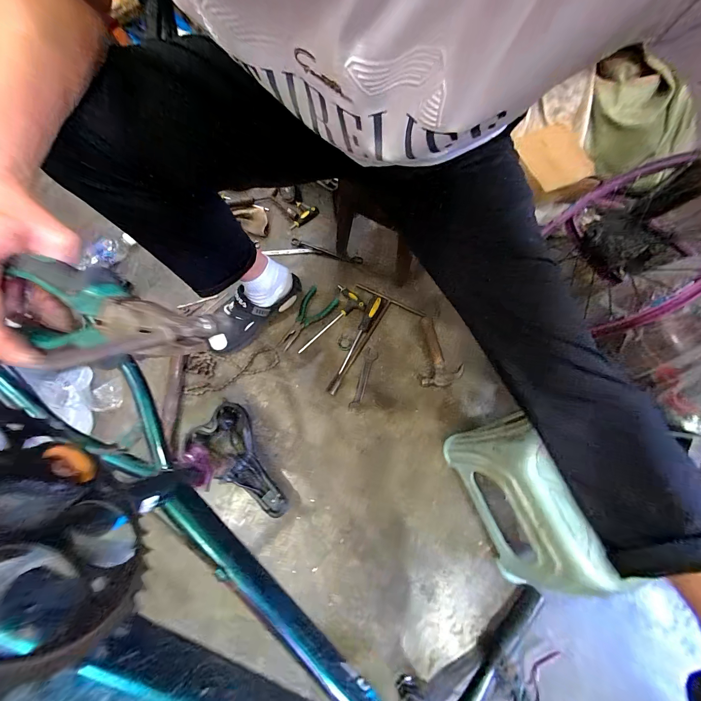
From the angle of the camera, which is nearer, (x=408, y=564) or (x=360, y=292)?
(x=408, y=564)

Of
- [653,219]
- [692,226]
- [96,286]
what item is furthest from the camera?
[653,219]

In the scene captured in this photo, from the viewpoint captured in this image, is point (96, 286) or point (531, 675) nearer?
point (96, 286)

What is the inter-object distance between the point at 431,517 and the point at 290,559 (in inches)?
11.36

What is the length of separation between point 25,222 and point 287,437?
0.545 metres

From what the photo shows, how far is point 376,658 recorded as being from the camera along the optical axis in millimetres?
515

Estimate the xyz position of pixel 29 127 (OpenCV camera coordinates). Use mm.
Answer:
(-243, -169, 225)

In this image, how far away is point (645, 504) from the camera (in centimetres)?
34.9

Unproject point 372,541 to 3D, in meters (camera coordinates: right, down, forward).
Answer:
(0.043, 0.377, 0.586)

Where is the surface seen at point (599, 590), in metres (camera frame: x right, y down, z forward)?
(0.321, 0.310, 0.383)

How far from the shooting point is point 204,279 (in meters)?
0.512

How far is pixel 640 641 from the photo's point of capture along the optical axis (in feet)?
1.764

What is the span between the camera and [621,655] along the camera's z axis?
0.533 m

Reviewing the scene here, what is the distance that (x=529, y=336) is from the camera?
1.463ft

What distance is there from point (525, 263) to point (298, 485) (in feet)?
1.906

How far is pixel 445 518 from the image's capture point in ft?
1.958

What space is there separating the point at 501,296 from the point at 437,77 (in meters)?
0.348

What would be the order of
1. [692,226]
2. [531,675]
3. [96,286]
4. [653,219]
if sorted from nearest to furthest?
[96,286] < [531,675] < [692,226] < [653,219]

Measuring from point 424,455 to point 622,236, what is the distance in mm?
833

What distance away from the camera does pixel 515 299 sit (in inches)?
17.73

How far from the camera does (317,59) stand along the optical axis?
186mm

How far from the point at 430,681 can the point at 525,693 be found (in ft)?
0.488

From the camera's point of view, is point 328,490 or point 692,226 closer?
point 328,490
